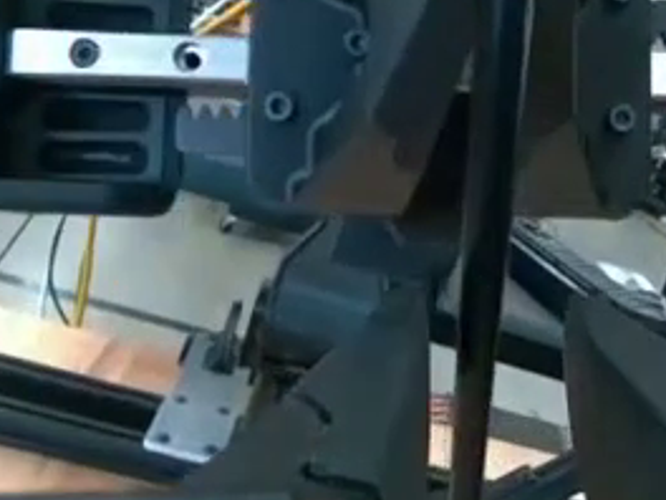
camera proximity the makeup brush @ (478, 306) vs the surface at (510, 339) - the makeup brush @ (478, 306)
camera proximity the surface at (626, 155) vs the surface at (528, 3) - the surface at (528, 3)
camera proximity the surface at (493, 1) vs the surface at (566, 208) - the surface at (493, 1)
lens-to-surface at (109, 460) distance - 0.531 m
measured depth of the surface at (198, 463) - 0.530 m
3D dist the makeup brush @ (478, 306) to the surface at (198, 463) - 0.447 m
point-to-point distance the surface at (528, 3)–the surface at (510, 339) - 0.785 m
